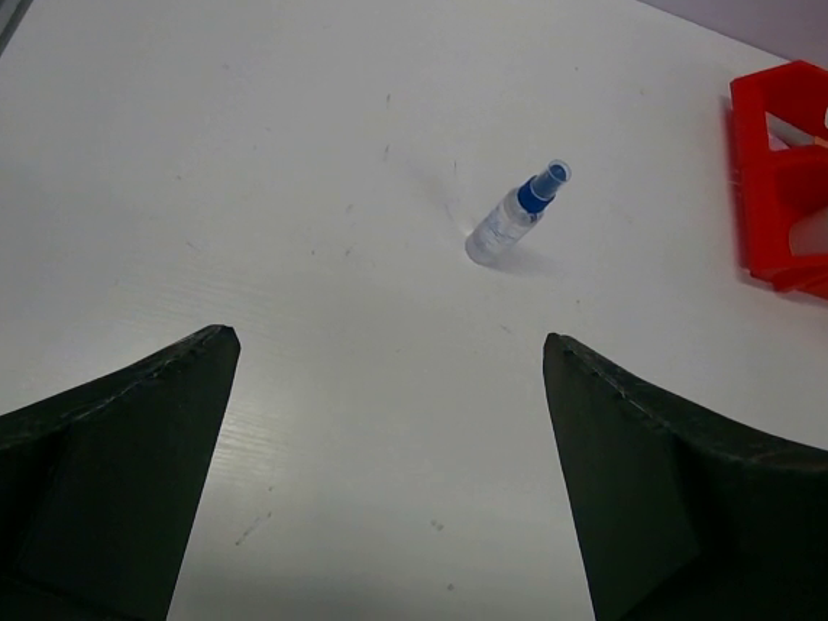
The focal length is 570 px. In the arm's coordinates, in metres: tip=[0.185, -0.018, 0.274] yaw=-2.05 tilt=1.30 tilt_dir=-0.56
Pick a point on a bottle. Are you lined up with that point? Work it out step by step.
Bottle: pixel (520, 209)
Spot straight below the gripper: (280, 451)
Gap right in the image ≈ 0.142 m
Gap up in the image ≈ 0.163 m
Image right, in the arm's axes = (cos(yaw), sin(yaw)) = (cos(-2.05), sin(-2.05)) = (-0.461, -0.887)
Image up, in the arm's axes = (-sin(yaw), cos(yaw)) = (0.887, -0.461)
Move = gap right · image right + gap up · image up = 0.142 · (-0.461, -0.887) + 0.163 · (0.887, -0.461) = (0.079, -0.201) m
Target = tip + move = (0.185, -0.018) + (0.079, -0.201) = (0.264, -0.219) m
Length of the move = √(0.079² + (-0.201)²) = 0.216 m
Lined up (within 0.02 m)? 0.216 ≥ 0.02, so no
